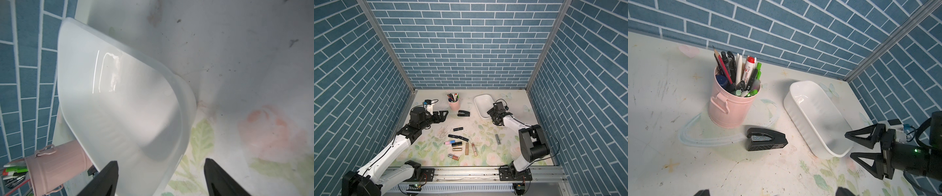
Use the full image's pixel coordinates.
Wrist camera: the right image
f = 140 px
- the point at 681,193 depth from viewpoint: 21.0 centimetres
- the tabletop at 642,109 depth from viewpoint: 25.3 centimetres
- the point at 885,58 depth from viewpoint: 75.8 centimetres
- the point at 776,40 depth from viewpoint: 54.1 centimetres
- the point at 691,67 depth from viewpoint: 36.8 centimetres
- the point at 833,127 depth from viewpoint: 53.6 centimetres
